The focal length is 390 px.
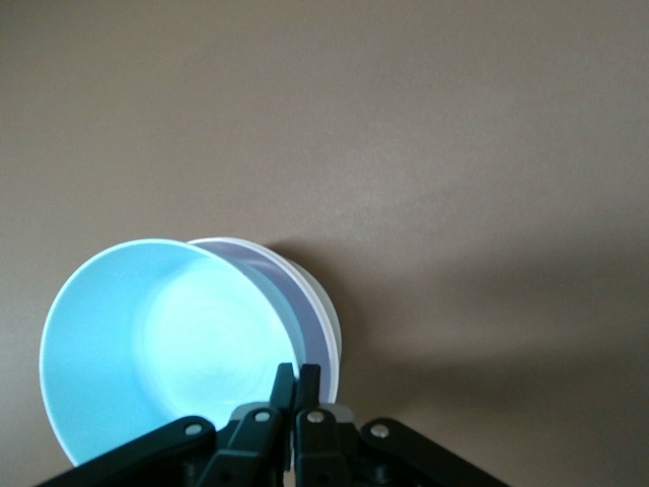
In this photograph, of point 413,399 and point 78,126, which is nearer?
point 413,399

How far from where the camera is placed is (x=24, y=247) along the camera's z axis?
1.003ft

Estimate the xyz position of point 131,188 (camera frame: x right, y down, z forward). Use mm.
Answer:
(-137, -40, 273)

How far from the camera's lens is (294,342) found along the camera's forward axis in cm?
15.2

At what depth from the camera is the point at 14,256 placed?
1.014 feet

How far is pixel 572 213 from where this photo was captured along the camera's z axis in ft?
0.626

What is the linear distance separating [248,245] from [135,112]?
14.5cm

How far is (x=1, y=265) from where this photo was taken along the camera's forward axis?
0.314m

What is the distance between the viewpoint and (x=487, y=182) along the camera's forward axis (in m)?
0.203

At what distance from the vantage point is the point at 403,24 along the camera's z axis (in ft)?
0.701

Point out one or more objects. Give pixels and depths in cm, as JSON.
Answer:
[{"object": "blue bowl", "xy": [152, 346], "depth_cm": 19.6}, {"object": "white bowl", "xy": [330, 331], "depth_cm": 19.0}, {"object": "pale pink bowl", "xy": [307, 304], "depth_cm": 19.2}]

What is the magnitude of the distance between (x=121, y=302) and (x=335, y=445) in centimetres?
13.1

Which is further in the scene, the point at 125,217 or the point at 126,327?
the point at 125,217

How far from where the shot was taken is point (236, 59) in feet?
0.806

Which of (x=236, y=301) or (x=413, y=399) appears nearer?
(x=236, y=301)

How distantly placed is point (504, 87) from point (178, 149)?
0.654 ft

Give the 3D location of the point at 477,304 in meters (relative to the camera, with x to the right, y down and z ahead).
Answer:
(0.079, 0.031, 0.206)

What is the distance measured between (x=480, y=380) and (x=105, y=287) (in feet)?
0.621
